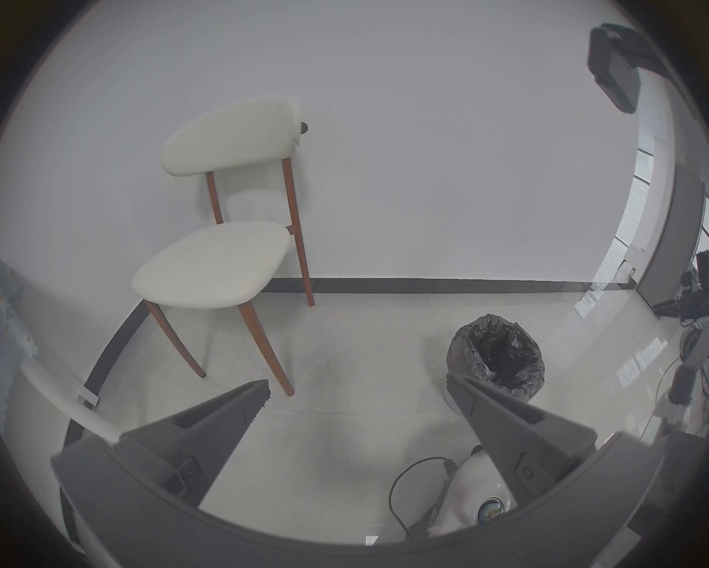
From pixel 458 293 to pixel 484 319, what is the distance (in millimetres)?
459

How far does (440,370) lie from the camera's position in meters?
0.585

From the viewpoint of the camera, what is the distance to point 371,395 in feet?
1.755

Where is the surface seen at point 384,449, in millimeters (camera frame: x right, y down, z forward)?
(81, 439, 411)

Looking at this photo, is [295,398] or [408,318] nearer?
[295,398]

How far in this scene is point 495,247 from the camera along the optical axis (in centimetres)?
71.2

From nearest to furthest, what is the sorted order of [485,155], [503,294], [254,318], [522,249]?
[254,318] < [485,155] < [522,249] < [503,294]

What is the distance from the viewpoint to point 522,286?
825 millimetres

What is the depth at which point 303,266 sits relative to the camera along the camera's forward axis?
28.35 inches

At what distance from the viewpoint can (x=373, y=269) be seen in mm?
820

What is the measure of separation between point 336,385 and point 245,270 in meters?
0.443

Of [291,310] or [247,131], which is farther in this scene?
[291,310]

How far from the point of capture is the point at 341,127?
1.617 ft

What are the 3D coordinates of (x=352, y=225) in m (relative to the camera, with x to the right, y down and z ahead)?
(-0.007, -0.224, 0.701)

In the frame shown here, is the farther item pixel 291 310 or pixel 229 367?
pixel 291 310

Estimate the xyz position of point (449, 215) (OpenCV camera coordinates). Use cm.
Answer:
(35.7, -26.0, 65.1)

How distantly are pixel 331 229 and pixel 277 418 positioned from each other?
2.196ft

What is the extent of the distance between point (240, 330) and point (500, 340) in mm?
930

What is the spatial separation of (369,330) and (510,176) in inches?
31.88

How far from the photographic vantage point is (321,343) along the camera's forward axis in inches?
27.12

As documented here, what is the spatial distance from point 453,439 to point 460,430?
0.115ft

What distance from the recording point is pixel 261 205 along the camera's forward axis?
25.63 inches

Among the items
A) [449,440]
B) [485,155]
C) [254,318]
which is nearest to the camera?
[254,318]
